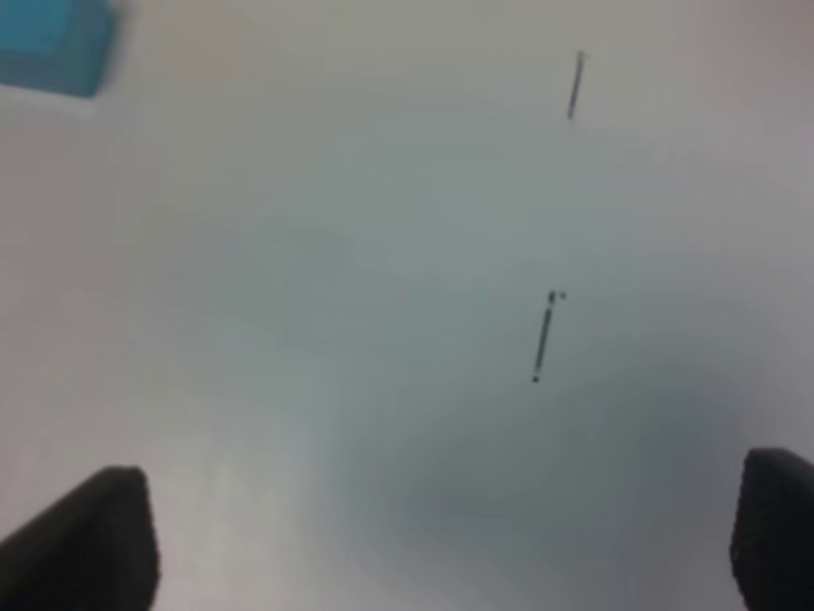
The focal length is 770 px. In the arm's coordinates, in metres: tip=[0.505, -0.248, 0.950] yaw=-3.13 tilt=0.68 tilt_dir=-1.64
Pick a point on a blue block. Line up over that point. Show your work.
Blue block: pixel (55, 41)
Where the gripper would land: (368, 518)
Gap right in the picture ≈ -0.126 m
Gap up in the picture ≈ 0.180 m
Picture right, in the arm's axes = (cos(yaw), sin(yaw)) = (cos(-3.13), sin(-3.13)) = (-1.000, -0.012)
Picture up, in the arm's axes = (-sin(yaw), cos(yaw)) = (0.012, -1.000)
Move = gap right · picture right + gap up · picture up = -0.126 · (-1.000, -0.012) + 0.180 · (0.012, -1.000) = (0.128, -0.178) m
New position = tip + move = (0.505, -0.248) + (0.128, -0.178) = (0.633, -0.426) m
Distance to move = √(0.128² + (-0.178)²) = 0.219 m
Lined up to begin with (within 0.02 m)? 0.219 ≥ 0.02, so no
